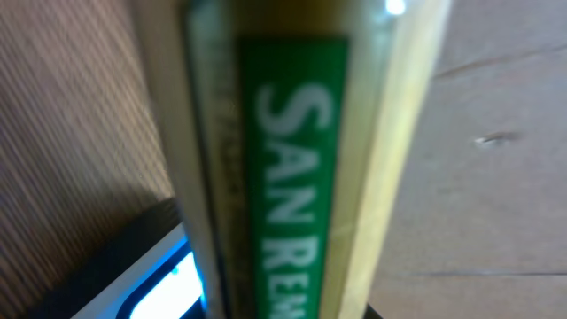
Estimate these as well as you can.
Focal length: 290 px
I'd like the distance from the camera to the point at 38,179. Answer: About 15.3 centimetres
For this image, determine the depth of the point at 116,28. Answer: About 21.1 centimetres
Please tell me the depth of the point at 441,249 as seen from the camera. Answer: About 20.4 centimetres
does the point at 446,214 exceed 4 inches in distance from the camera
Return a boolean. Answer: True
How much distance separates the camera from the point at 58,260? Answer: About 15.4 centimetres
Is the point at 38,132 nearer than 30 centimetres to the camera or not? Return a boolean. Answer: True
